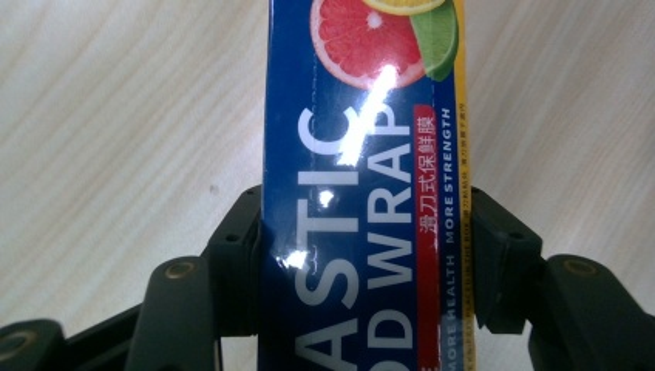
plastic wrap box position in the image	363,192
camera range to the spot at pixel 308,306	2.4 inches
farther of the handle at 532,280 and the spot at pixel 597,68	not in view
